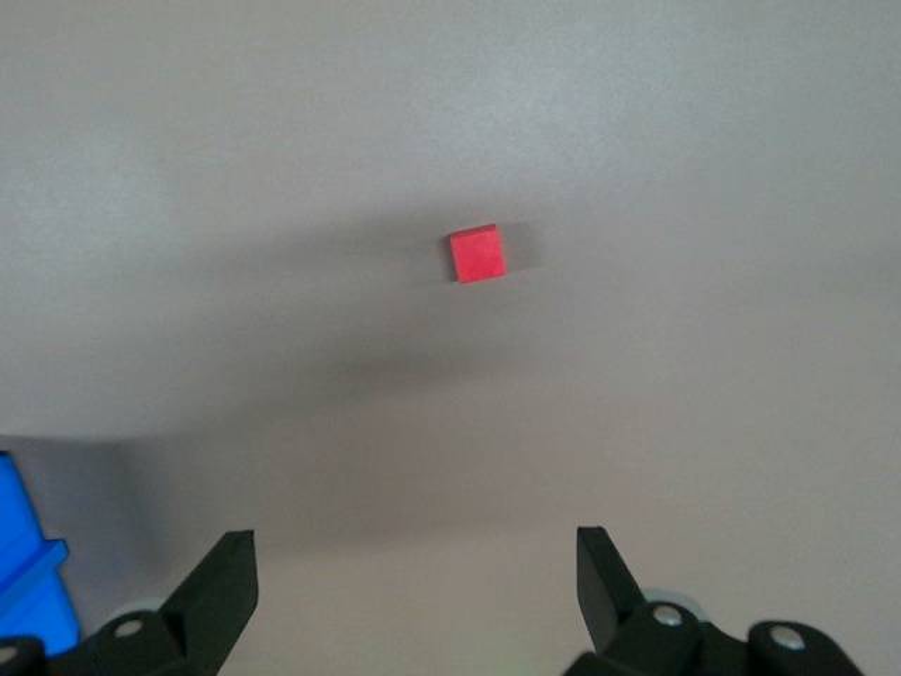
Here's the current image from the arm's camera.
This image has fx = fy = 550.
The gripper must shift which way to line up with the small red cube at 477,255, left or right? Answer: right
What's the approach distance from the fingertips to the small red cube at 477,255, in centimeters? Digits only. Answer: 25.0
Homework: given the wrist camera view, must the robot's hand move up or down to point directly at the small red cube at 477,255? Answer: up
